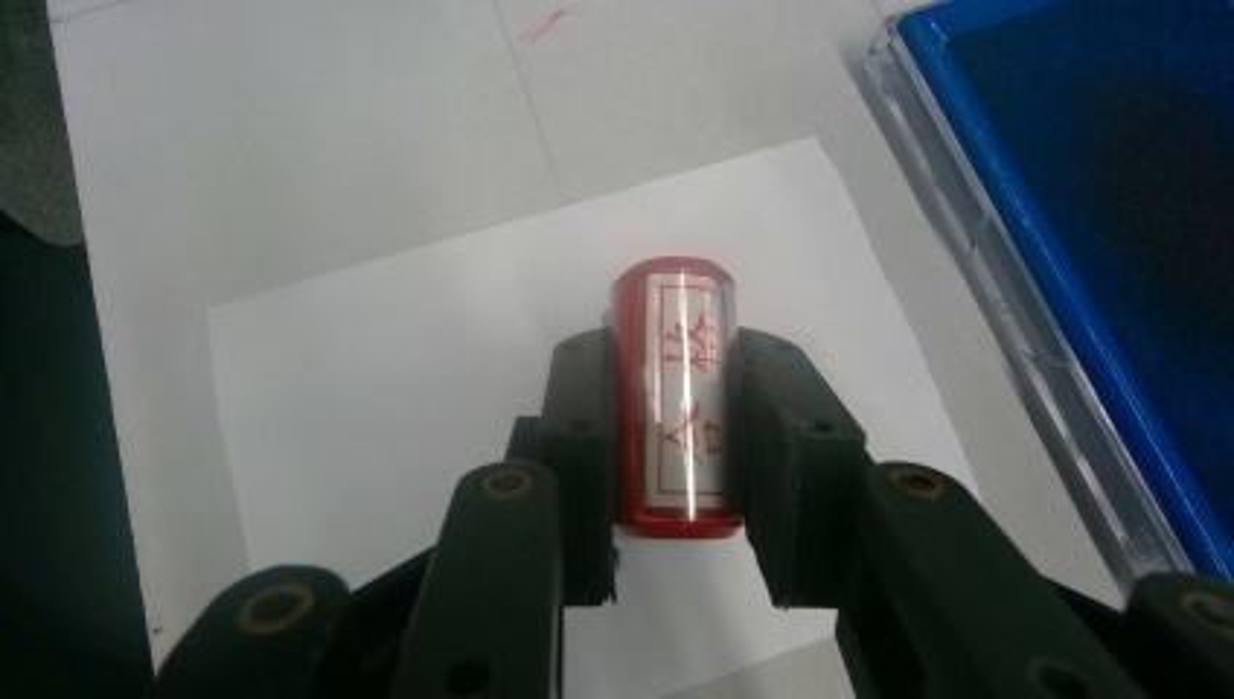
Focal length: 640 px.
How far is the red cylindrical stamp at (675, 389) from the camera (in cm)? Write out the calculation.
Physical size ≈ 4.2 cm
Edges: (671, 257), (680, 537)
Apparent size = sqrt((680 - 671)^2 + (537 - 257)^2) = 280 px
Depth = focal length * physical size / apparent size = 640 * 4.2 / 280 = 9.6 cm
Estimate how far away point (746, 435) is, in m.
0.091
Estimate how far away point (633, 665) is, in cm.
12.4
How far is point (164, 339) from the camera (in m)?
0.138
